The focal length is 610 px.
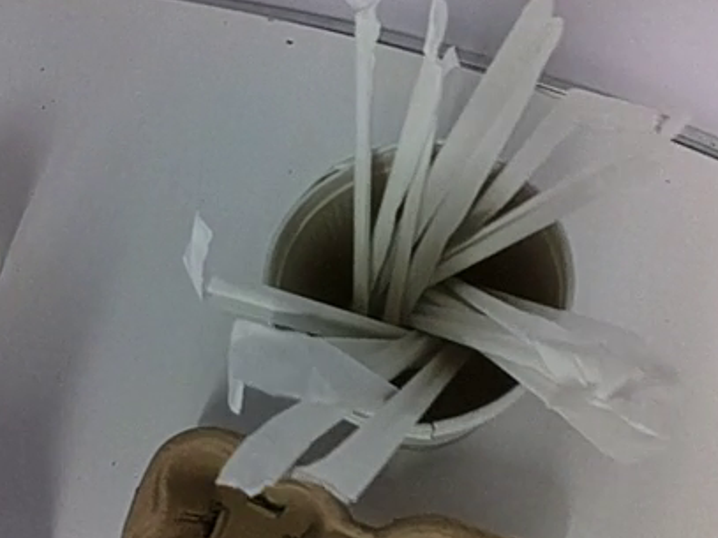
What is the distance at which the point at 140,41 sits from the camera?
44.2 cm

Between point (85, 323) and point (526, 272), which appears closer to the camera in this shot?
point (526, 272)

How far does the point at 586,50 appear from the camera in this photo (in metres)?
0.376

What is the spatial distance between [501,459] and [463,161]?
0.192 m

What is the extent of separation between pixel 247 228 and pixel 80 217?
4.99 inches

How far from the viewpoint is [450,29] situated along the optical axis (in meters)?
0.413

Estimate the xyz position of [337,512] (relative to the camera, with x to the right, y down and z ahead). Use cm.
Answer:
(-1.0, 11.0, 26.0)

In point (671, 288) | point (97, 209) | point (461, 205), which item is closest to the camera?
point (461, 205)

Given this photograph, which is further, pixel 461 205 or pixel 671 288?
pixel 671 288

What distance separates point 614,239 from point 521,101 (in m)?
0.210

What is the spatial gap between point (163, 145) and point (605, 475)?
1.179ft

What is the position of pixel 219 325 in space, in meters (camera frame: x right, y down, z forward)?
(-0.085, 0.034, 0.363)

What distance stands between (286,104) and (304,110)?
0.014 m

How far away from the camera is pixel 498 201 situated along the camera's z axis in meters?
0.211

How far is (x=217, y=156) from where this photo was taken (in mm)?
401

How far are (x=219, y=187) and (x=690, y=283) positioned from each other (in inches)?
12.28

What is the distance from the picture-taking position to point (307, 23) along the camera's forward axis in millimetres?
441

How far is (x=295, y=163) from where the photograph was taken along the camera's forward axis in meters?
0.394

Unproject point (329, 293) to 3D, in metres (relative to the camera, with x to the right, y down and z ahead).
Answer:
(-0.013, 0.010, 0.255)

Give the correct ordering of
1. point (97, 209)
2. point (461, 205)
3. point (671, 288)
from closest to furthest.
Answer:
point (461, 205) → point (671, 288) → point (97, 209)

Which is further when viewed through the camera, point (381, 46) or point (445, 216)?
point (381, 46)

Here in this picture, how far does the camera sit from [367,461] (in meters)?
0.151

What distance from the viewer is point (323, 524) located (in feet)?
0.869
